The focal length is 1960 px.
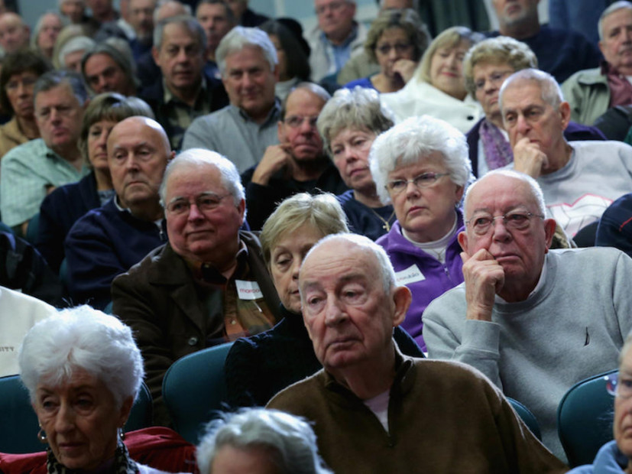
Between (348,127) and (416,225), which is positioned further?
(348,127)

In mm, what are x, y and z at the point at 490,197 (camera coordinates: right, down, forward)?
(446, -101, 4995)

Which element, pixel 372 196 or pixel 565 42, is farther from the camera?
pixel 565 42

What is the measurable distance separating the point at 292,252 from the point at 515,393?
2.76 feet

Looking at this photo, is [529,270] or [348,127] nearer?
[529,270]

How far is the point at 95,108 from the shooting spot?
802 cm

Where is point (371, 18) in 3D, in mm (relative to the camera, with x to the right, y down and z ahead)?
(405, -1583, 14183)

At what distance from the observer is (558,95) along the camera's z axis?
713 centimetres

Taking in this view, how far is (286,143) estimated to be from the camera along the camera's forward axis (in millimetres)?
8018

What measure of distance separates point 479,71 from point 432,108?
902 millimetres

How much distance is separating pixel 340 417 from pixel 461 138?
2510mm

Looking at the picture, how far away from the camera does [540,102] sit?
705cm

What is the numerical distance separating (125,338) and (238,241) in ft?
6.32

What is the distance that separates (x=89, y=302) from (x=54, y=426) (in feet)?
9.75

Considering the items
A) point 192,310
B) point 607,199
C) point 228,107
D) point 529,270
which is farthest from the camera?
point 228,107

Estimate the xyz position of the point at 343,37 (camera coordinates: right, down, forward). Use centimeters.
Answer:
(17, -126, 1236)

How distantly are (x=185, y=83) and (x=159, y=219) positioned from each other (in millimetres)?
2729

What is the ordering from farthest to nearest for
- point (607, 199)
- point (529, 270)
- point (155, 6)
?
point (155, 6) > point (607, 199) > point (529, 270)

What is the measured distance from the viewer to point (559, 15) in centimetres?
1135

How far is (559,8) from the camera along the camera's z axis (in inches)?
447

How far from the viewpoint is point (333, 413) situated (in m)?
3.97

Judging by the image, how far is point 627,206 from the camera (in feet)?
19.9

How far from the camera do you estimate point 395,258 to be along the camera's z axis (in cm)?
595
